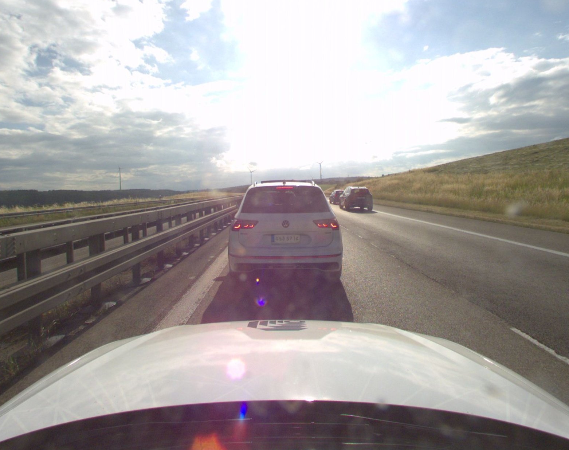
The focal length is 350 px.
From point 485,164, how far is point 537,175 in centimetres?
2838

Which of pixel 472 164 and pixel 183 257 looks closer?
pixel 183 257

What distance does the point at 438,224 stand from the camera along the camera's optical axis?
588 inches

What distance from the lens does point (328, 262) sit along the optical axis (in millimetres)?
5173

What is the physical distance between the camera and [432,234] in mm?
11492

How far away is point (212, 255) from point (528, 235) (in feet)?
31.9

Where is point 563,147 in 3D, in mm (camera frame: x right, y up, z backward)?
(46660, 13036, -60041)

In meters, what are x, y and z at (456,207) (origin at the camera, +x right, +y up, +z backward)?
(12.16, 1.34, -25.64)

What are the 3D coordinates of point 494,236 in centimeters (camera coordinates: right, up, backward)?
(633, -31, -1106)

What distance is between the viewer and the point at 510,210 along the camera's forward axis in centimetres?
1970

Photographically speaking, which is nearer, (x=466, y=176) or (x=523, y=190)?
(x=523, y=190)

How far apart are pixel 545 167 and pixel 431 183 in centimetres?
1261

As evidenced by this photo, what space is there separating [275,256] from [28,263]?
2.96 m

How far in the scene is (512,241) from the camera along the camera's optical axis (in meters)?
10.2

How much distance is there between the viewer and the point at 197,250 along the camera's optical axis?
9.39m

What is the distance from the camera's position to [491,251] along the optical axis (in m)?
8.53

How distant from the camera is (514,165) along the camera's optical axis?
51172 millimetres

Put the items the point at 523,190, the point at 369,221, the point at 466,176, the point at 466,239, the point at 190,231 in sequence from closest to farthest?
1. the point at 190,231
2. the point at 466,239
3. the point at 369,221
4. the point at 523,190
5. the point at 466,176

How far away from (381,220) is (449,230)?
14.3 feet

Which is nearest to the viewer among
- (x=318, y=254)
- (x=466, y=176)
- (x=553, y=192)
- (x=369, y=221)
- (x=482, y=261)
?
(x=318, y=254)

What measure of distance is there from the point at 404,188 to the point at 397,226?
1587 inches

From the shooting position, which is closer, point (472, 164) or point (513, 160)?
point (513, 160)

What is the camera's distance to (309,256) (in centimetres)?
526
